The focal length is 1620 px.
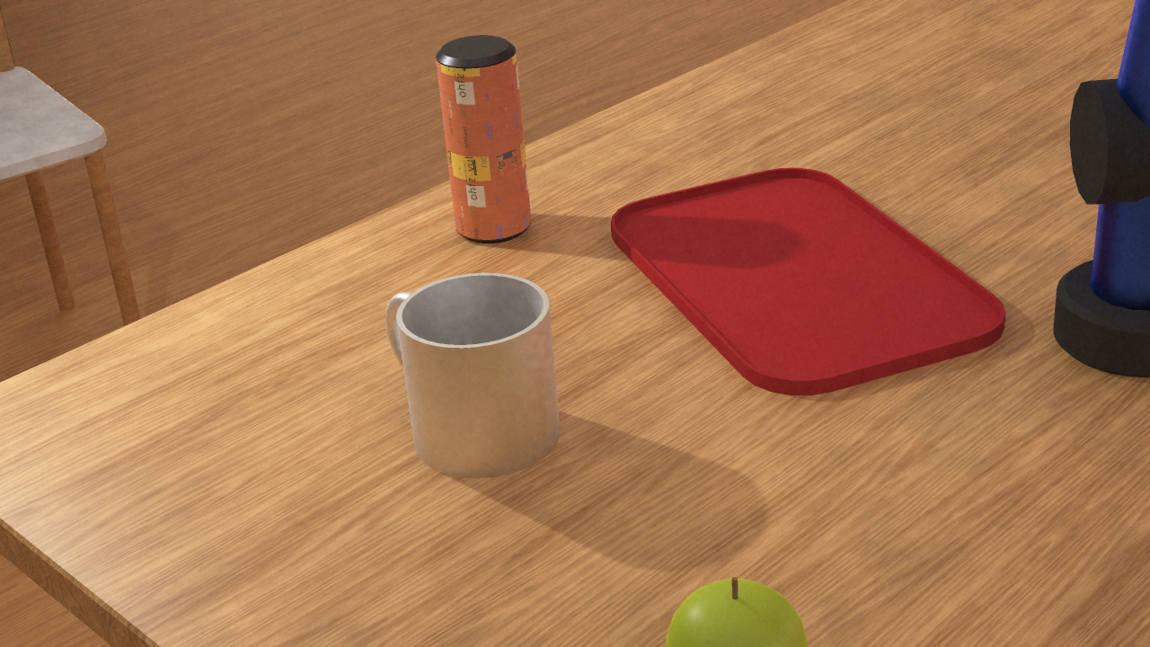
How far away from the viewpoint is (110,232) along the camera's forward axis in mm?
2517

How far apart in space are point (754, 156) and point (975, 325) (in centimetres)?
29.3

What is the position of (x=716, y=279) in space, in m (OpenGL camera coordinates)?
(0.091, 0.029, -1.044)

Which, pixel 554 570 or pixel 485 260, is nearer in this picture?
pixel 554 570

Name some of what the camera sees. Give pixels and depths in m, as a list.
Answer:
- can (484, 137): 1.074 m

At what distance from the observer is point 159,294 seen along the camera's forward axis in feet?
9.757

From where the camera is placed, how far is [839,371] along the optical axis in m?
0.936

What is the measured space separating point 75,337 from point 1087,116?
90.07 inches

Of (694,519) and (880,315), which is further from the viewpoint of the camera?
(880,315)

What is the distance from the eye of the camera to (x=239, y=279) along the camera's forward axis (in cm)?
109.7

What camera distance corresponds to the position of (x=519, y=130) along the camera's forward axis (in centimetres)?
109.0

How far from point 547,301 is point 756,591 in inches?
9.37

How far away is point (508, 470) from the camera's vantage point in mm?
874

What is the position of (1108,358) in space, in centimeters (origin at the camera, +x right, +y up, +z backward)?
(30.0, -1.9, -91.3)

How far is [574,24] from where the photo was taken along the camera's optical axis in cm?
410.4

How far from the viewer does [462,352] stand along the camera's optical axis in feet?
2.738

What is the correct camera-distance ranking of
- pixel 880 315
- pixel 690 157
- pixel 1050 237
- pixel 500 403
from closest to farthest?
pixel 500 403, pixel 880 315, pixel 1050 237, pixel 690 157

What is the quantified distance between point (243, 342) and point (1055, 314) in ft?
1.623
